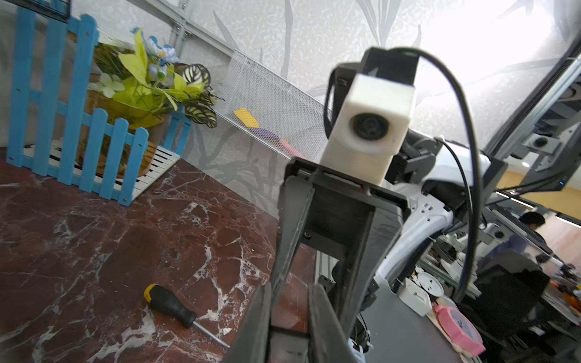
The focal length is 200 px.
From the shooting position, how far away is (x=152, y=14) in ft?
1.895

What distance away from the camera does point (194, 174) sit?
0.675 metres

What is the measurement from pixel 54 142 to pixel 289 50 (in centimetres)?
61.4

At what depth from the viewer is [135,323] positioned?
28.6 centimetres

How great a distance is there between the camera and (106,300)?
0.954ft

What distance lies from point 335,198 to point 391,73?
3.21 inches

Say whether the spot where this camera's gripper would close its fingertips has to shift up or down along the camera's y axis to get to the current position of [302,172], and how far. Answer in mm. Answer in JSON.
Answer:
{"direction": "up", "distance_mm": 57}

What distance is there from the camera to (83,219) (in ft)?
1.211

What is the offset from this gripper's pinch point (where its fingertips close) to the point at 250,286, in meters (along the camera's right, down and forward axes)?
(-0.083, 0.160, 0.336)

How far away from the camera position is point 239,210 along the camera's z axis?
25.09 inches

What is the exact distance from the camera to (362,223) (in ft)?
0.502

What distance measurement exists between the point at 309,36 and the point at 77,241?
0.714 metres

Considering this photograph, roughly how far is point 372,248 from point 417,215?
348mm

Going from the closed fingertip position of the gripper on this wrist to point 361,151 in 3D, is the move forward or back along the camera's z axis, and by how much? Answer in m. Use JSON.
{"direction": "forward", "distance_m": 0.023}

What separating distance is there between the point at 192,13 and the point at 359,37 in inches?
21.01

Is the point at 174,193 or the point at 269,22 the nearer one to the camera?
the point at 174,193

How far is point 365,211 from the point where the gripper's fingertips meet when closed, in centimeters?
8.1

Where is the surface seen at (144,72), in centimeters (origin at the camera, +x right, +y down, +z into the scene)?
(-26.1, -18.2, 36.7)

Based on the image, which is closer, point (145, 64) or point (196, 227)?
point (145, 64)

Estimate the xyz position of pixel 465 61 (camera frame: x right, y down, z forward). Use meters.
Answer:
(0.495, -0.312, 0.570)

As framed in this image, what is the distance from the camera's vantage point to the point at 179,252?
0.414 m

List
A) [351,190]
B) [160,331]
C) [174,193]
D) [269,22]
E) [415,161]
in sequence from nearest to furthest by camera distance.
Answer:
[351,190] → [415,161] → [160,331] → [174,193] → [269,22]

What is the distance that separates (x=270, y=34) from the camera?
64.4cm

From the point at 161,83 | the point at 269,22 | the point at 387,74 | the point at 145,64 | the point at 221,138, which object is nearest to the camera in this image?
the point at 387,74

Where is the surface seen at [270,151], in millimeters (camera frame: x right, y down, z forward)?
(-68, -98, 737)

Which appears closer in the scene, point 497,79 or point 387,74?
point 387,74

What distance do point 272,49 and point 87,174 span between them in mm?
573
